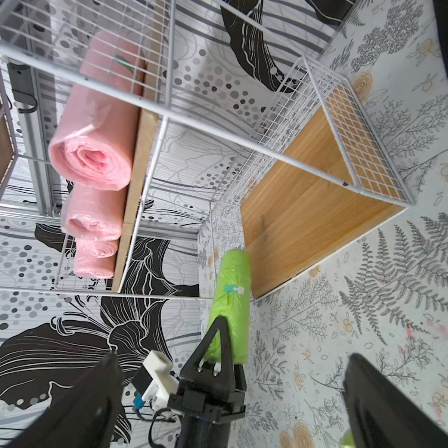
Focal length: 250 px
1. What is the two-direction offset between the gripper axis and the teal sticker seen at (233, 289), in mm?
2 mm to the left, then 153 mm down
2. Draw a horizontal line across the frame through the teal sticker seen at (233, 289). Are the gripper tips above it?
no
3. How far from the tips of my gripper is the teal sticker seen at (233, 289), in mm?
about 270 mm
